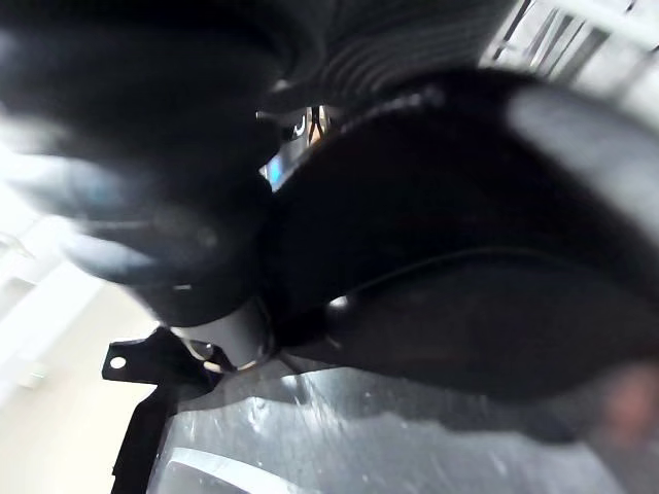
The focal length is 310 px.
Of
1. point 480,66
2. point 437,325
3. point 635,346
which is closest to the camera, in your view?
point 635,346

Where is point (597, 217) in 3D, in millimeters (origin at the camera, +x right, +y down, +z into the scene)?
(72, -11, 78)

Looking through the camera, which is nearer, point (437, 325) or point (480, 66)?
point (437, 325)

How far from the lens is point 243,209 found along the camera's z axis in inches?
2.66

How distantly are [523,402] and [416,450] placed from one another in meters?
0.038

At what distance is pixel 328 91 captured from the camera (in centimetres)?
6.8

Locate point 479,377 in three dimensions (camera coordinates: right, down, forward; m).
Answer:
(0.047, 0.034, 0.089)

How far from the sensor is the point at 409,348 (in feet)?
0.335

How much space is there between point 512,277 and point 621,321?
0.026 m

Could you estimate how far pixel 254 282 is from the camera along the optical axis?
8.8 cm

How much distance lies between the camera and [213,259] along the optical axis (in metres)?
0.071

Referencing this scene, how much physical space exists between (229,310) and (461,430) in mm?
74

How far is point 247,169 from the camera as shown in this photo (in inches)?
2.44

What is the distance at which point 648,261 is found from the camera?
0.074 m

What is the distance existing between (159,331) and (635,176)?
0.558ft

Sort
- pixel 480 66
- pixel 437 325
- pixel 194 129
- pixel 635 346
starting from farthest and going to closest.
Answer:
pixel 480 66, pixel 437 325, pixel 635 346, pixel 194 129

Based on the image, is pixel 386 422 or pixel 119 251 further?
pixel 386 422

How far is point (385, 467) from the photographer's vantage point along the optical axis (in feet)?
0.467

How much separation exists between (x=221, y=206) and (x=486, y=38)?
0.213 feet

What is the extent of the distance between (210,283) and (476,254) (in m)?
0.079

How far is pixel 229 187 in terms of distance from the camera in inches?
2.43

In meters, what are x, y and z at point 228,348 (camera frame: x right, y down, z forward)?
(-0.029, 0.029, 0.100)
